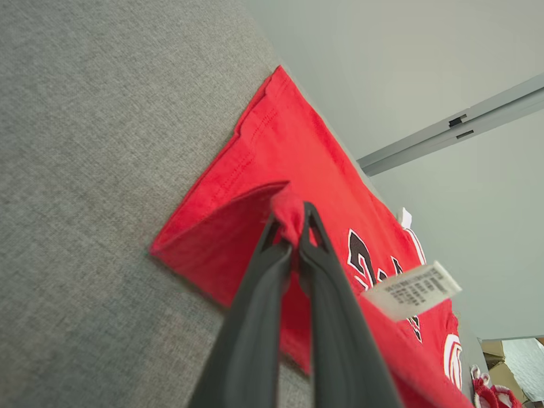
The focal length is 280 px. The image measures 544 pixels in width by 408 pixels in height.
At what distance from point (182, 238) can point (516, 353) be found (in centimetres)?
152.0

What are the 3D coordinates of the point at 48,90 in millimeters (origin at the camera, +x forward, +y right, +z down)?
(115, -91, -46)

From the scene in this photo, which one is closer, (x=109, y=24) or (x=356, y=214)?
(x=109, y=24)

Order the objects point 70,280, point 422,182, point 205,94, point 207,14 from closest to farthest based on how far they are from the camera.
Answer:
point 70,280 < point 205,94 < point 207,14 < point 422,182

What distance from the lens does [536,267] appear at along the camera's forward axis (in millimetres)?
724

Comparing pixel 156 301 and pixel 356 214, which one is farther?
pixel 356 214

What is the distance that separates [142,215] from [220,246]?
0.037 metres

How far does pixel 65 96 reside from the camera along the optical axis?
11.9 cm

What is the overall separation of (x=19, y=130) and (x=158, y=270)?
0.244ft

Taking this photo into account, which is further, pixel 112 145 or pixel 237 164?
pixel 237 164

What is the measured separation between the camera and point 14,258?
3.67 inches

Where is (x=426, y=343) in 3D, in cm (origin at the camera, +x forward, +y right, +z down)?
(29.2, 16.4, 14.9)

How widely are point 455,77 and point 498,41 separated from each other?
0.083 meters

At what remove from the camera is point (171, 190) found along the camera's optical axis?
14.1 centimetres

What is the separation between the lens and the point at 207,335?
0.132 meters

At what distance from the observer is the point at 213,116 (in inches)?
7.03

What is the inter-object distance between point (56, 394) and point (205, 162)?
0.115 metres

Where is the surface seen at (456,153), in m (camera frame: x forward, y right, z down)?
(0.604, 0.411, -0.113)

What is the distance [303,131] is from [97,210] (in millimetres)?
179

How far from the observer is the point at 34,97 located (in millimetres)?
111

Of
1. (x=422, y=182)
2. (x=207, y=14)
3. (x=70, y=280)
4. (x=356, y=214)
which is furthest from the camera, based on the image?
(x=422, y=182)

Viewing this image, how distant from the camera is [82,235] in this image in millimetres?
109

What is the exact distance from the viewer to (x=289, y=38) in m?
0.530
